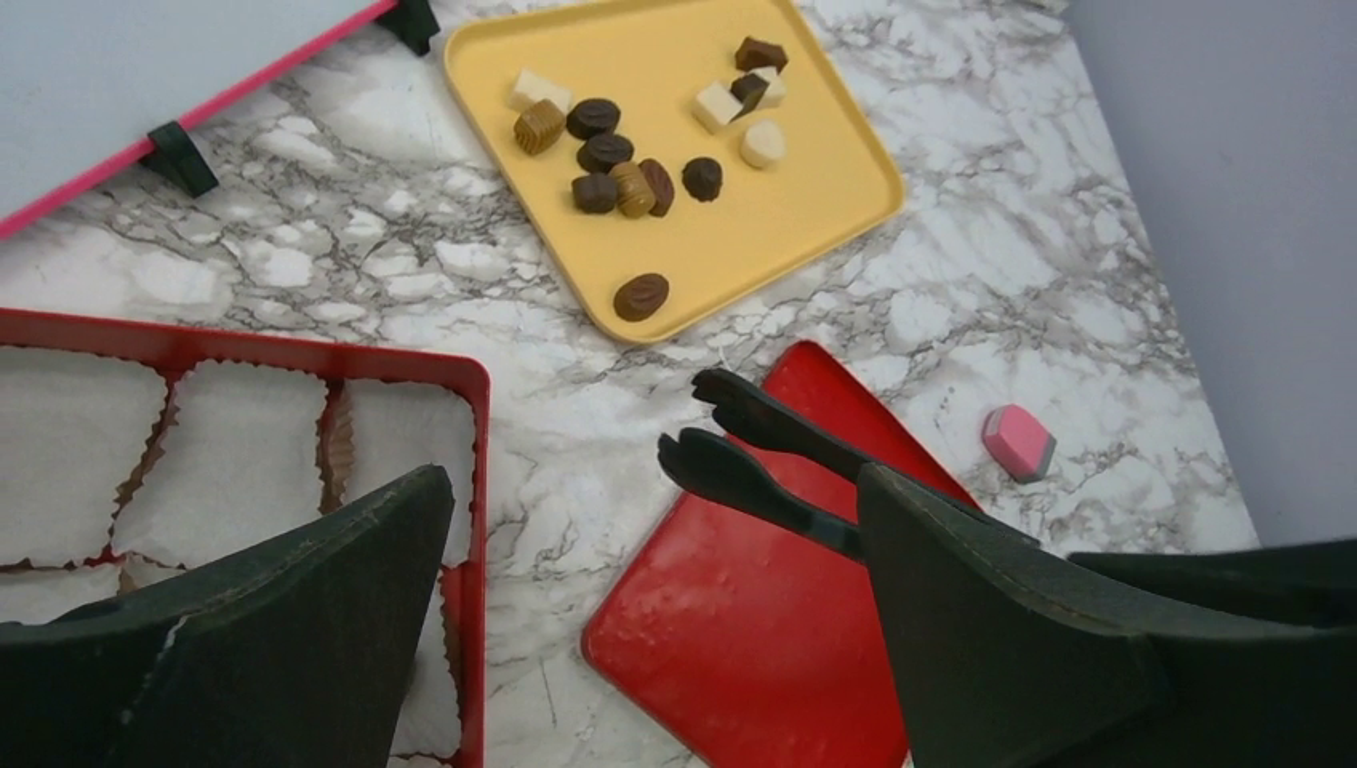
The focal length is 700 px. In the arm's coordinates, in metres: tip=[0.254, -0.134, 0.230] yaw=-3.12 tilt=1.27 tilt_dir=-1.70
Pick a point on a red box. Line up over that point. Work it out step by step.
Red box: at (167, 348)
Where the gripper would land: (488, 565)
Gap right in the image ≈ -0.130 m
Gap up in the image ≈ 0.078 m
Image right, in the arm's axes = (cos(yaw), sin(yaw)) = (cos(-3.12), sin(-3.12)) = (-1.000, -0.022)
Image up, in the arm's axes = (-sin(yaw), cos(yaw)) = (0.022, -1.000)
Move = gap right × image right + gap up × image up = -0.130 × (-1.000, -0.022) + 0.078 × (0.022, -1.000) = (0.132, -0.075) m
Goal = tip + move = (0.254, -0.134) + (0.132, -0.075) = (0.386, -0.209) m
Length of the move = √(0.132² + (-0.075)²) = 0.152 m
Lined up before moving (within 0.02 m)? 0.152 ≥ 0.02, so no
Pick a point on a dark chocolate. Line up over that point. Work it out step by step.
Dark chocolate: at (596, 116)
Where the gripper would land: (488, 565)
Gap right in the image ≈ 0.044 m
Gap up in the image ≈ 0.276 m
Image right, in the arm's axes = (cos(yaw), sin(yaw)) = (cos(-3.12), sin(-3.12)) = (-1.000, -0.022)
Image up, in the arm's axes = (-sin(yaw), cos(yaw)) = (0.022, -1.000)
Move = gap right × image right + gap up × image up = 0.044 × (-1.000, -0.022) + 0.276 × (0.022, -1.000) = (-0.038, -0.277) m
Goal = tip + move = (0.254, -0.134) + (-0.038, -0.277) = (0.216, -0.411) m
Length of the move = √((-0.038)² + (-0.277)²) = 0.280 m
Lined up before moving (within 0.02 m)? 0.280 ≥ 0.02, so no
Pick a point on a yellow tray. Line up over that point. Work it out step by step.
Yellow tray: at (634, 52)
Where the gripper would land: (488, 565)
Gap right in the image ≈ 0.073 m
Gap up in the image ≈ 0.353 m
Image right, in the arm's axes = (cos(yaw), sin(yaw)) = (cos(-3.12), sin(-3.12)) = (-1.000, -0.022)
Image up, in the arm's axes = (-sin(yaw), cos(yaw)) = (0.022, -1.000)
Move = gap right × image right + gap up × image up = 0.073 × (-1.000, -0.022) + 0.353 × (0.022, -1.000) = (-0.065, -0.355) m
Goal = tip + move = (0.254, -0.134) + (-0.065, -0.355) = (0.189, -0.489) m
Length of the move = √((-0.065)² + (-0.355)²) = 0.361 m
Lined up before moving (within 0.02 m)? 0.361 ≥ 0.02, so no
